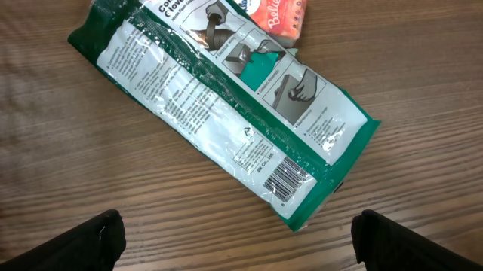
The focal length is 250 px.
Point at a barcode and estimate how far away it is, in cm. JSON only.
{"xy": [285, 180], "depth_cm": 23.2}
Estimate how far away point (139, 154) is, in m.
0.246
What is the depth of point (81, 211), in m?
0.236
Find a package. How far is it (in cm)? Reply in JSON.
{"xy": [281, 127], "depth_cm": 22.5}
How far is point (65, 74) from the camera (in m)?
0.241
